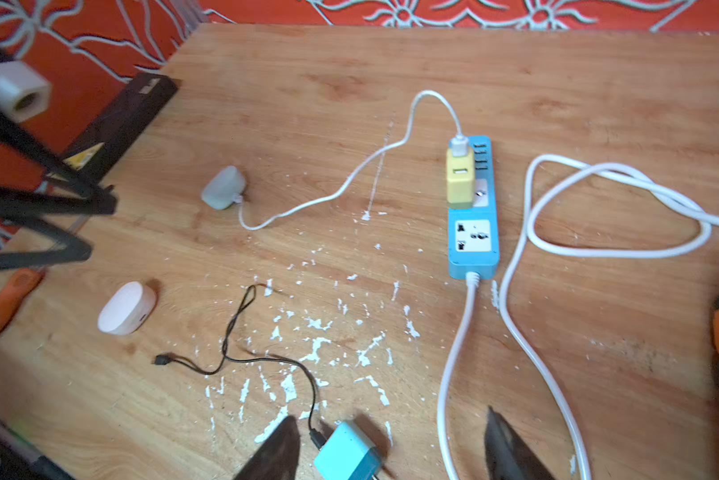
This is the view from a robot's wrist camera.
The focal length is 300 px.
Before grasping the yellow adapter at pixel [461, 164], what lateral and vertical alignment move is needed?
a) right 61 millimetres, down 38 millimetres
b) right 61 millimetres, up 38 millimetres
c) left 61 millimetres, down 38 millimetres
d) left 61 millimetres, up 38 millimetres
b

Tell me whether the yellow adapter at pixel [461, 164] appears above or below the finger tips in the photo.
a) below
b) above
b

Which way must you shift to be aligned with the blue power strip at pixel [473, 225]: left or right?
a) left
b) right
b

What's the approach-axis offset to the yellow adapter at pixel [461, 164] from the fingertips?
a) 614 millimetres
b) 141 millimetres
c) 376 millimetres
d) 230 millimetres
d

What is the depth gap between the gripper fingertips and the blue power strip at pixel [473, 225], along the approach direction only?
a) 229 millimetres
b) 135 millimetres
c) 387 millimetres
a

